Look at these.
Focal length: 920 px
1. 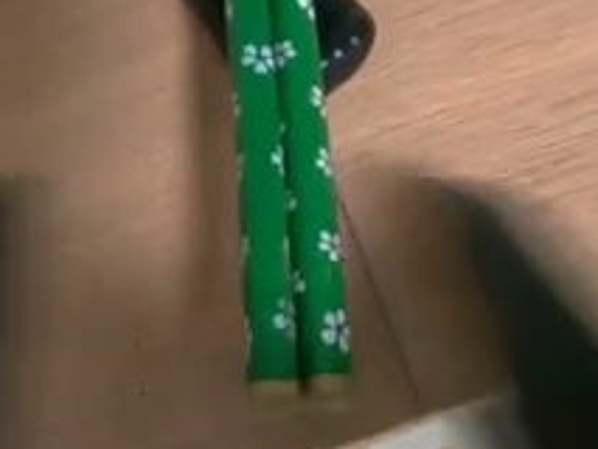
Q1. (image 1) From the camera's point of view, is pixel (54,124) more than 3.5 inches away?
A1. Yes.

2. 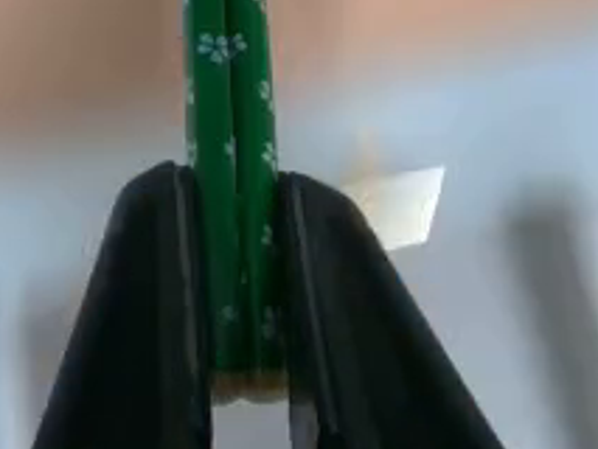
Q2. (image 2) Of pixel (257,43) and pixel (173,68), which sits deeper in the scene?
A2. Pixel (173,68).

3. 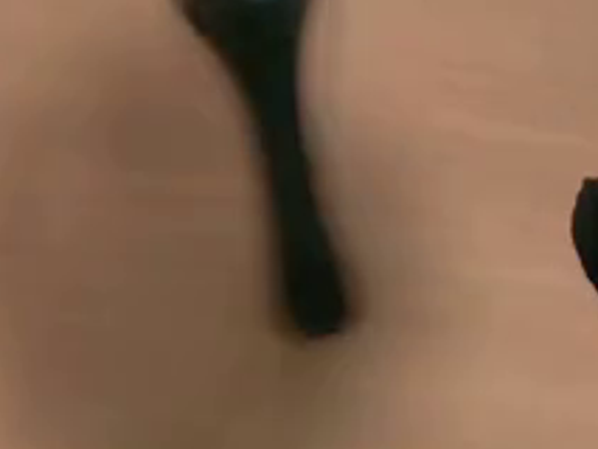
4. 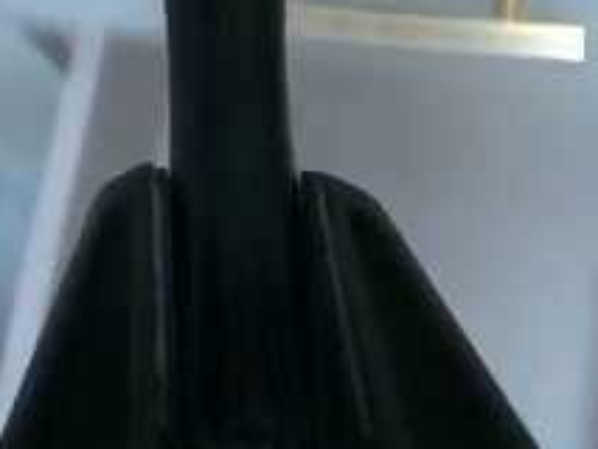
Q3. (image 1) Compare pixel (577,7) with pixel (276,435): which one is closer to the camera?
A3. Pixel (276,435).

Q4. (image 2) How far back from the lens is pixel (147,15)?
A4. Around 10.6 inches.

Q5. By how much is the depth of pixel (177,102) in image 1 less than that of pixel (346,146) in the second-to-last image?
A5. 4.8 inches.

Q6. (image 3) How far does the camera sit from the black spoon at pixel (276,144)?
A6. Around 11.0 inches.

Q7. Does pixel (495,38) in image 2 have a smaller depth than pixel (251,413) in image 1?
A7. No.

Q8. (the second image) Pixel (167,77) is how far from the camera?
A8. Around 10.4 inches.

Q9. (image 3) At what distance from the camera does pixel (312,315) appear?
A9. Around 9.9 inches.

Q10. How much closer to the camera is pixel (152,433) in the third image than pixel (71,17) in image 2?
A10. 1.7 inches.

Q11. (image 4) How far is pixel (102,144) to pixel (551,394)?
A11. Around 12.3 inches.

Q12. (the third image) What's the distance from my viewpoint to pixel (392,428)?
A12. Around 9.3 inches.

